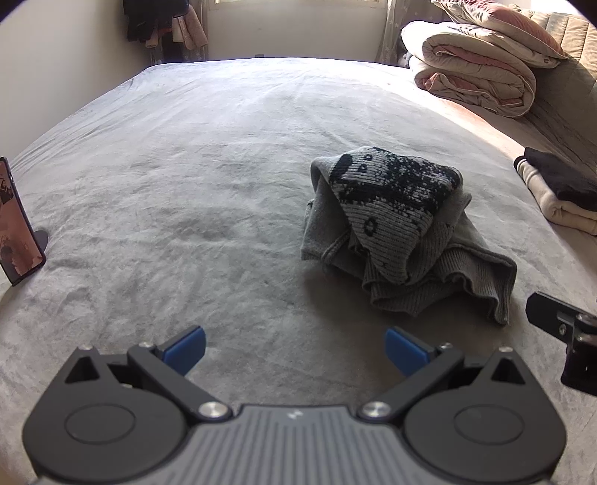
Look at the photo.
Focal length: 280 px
Q: Is it the case that the surface at x=236, y=303 lies farther from the camera than the grey bed near x=224, y=168? Answer yes or no.
A: No.
Q: Is it the case that the surface at x=193, y=141 lies farther from the camera than the surface at x=413, y=114? Answer yes or no.
A: No.
Q: Is it the case that the surface at x=274, y=90 lies farther from the camera than the surface at x=323, y=28? Answer yes or no.
A: No.
Q: Is it the case that the surface at x=440, y=311 lies farther from the camera than the surface at x=359, y=385? Answer yes or no.
A: Yes.
